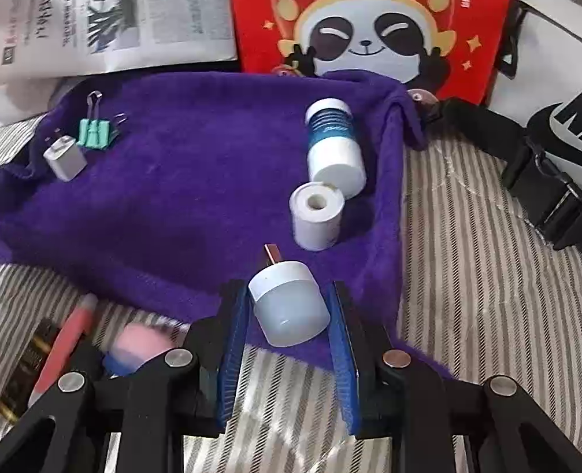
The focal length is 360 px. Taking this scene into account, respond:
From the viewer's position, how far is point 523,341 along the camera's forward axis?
172mm

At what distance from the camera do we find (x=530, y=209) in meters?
0.217

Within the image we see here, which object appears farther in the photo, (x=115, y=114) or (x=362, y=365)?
(x=115, y=114)

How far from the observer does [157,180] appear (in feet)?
0.861

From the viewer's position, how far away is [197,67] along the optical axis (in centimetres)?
30.3

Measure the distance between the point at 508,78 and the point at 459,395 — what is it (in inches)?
10.73

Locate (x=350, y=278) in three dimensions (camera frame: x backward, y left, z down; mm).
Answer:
(-204, -34, 25)

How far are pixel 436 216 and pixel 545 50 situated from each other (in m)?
0.159

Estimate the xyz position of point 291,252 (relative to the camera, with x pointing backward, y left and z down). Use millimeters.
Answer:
(-218, 0, 10)

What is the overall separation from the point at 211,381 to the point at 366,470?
0.122 m

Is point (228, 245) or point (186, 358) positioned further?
point (228, 245)

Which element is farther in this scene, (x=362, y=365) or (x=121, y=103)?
(x=121, y=103)

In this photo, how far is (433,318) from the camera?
19.0 cm

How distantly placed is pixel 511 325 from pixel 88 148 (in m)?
0.371

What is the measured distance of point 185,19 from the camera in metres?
0.266

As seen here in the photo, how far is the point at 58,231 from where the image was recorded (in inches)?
9.37

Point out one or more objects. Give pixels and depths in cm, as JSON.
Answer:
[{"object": "blue-and-white bottle", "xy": [333, 146], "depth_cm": 22.0}, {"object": "small white roll", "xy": [317, 215], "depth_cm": 19.6}]

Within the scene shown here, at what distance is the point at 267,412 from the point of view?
16.5 cm
